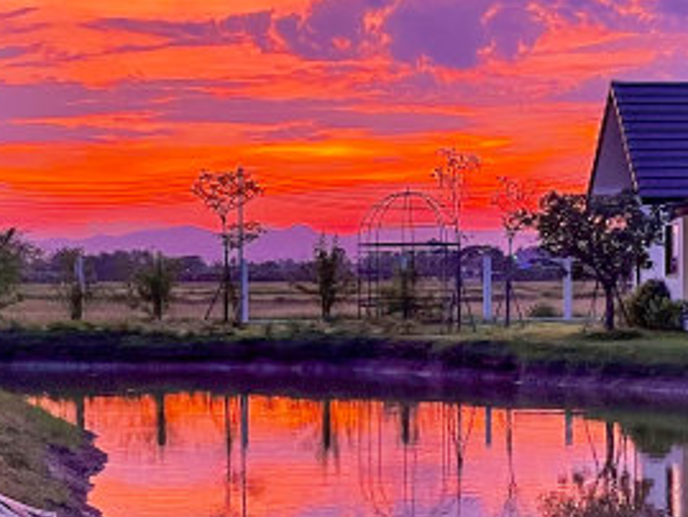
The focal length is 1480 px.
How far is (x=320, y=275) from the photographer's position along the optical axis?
3404 centimetres

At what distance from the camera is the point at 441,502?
14.3m

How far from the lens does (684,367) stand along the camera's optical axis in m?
24.2

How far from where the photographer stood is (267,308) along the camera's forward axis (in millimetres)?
39880

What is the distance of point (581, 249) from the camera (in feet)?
98.0

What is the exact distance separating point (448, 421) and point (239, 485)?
21.6 ft

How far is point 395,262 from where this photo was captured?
33.8 m

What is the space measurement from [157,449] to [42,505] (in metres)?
5.75

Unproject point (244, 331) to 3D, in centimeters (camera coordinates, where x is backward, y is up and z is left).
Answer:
(-3220, -159, 214)

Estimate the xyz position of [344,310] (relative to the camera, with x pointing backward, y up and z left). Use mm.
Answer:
(-34678, -1239, -17)

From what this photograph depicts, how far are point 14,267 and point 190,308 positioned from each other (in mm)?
6521

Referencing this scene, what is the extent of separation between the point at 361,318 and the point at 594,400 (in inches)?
403

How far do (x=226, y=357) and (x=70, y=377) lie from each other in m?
3.29

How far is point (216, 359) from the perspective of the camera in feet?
103

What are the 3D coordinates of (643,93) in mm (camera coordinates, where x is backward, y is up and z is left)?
(-31422, 3520, -6399)

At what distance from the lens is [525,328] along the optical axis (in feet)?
105

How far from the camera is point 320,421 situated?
2170 cm

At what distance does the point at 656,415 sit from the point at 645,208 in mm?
9249
